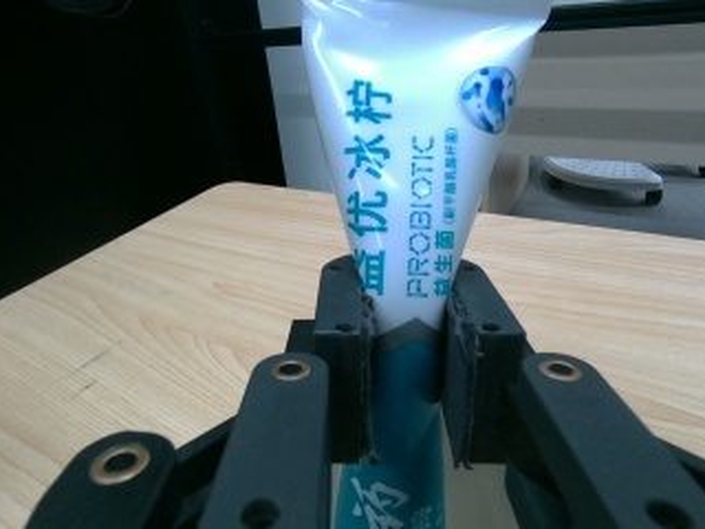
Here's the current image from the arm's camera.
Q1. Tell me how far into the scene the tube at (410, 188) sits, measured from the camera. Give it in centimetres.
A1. around 8.4 cm

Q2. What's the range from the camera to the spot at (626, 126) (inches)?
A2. around 45.4 in

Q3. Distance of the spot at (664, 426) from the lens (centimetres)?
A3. around 21.6 cm

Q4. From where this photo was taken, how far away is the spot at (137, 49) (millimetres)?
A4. around 1286 mm

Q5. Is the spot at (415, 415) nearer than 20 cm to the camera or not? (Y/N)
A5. Y

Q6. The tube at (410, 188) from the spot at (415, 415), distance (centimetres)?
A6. around 4.3 cm

